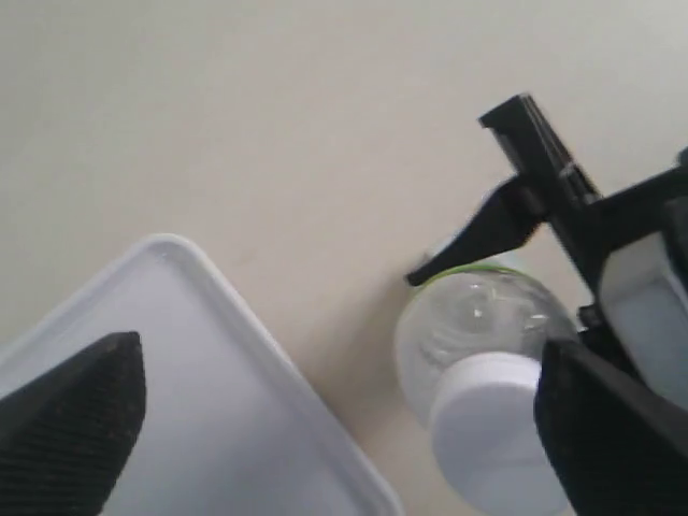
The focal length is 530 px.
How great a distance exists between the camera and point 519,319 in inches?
7.20

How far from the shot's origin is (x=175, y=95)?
394 mm

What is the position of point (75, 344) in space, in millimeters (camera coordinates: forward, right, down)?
(375, -187, 78)

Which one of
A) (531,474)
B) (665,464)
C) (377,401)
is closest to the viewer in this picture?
(665,464)

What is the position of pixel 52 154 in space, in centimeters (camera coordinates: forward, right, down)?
(39.2, -21.3, -5.8)

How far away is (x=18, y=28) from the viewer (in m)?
0.402

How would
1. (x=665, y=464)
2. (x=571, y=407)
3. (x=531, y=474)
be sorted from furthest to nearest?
(x=531, y=474), (x=571, y=407), (x=665, y=464)

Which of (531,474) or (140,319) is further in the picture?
(140,319)

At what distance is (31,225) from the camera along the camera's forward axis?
387 millimetres

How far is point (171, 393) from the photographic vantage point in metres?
0.371

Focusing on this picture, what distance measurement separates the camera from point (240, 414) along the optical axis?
1.205ft

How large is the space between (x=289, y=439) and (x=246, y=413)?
0.034 m

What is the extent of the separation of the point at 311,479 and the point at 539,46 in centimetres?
35.0

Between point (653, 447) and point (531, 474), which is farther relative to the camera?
point (531, 474)

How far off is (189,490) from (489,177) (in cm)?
30.4

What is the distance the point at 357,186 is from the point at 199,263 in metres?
0.127

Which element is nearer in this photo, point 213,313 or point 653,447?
point 653,447

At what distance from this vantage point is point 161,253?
381 millimetres

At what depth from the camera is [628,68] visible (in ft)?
1.286

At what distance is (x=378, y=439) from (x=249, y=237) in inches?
6.63

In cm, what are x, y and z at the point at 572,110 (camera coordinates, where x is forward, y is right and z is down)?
(39.0, 16.8, -9.0)

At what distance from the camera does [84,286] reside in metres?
0.382

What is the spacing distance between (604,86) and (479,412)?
0.334 metres
